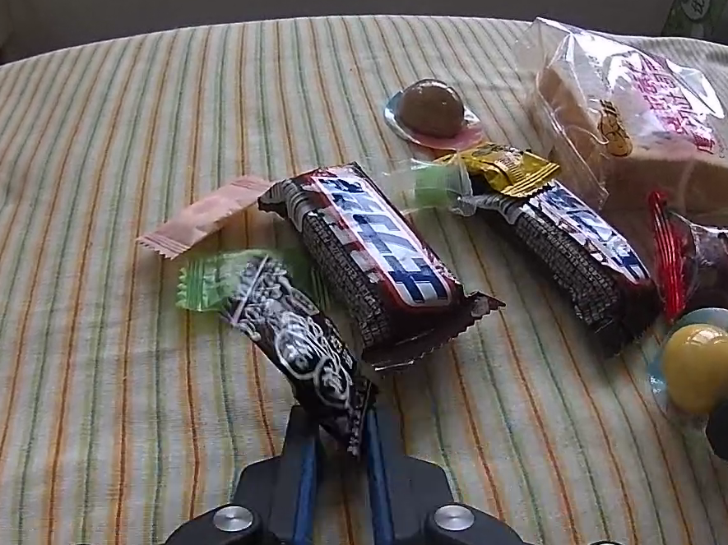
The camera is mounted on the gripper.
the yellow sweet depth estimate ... 11 centimetres.
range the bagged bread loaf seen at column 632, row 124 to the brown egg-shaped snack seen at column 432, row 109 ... 8 centimetres.
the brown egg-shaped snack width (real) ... 3 centimetres.
